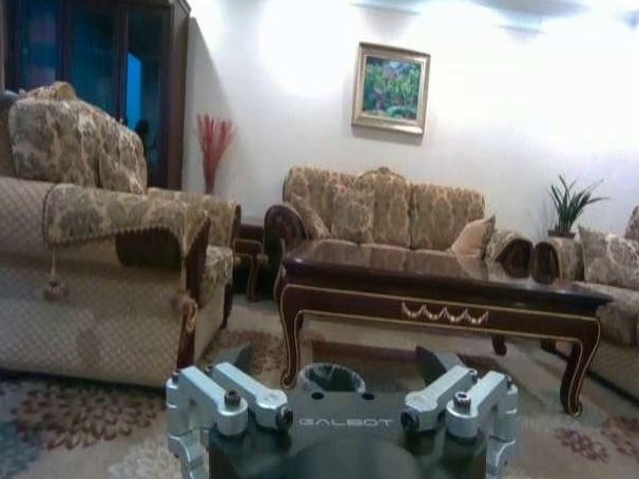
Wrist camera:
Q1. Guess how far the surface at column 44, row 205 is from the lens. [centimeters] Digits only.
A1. 132.7

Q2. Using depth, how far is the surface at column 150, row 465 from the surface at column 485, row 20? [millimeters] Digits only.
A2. 4148

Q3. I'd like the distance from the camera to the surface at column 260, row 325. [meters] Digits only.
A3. 2.466

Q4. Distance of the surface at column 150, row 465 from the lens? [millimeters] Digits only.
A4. 1168

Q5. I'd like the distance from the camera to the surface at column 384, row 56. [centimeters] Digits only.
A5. 362.5

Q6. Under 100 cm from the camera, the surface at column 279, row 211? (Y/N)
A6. N

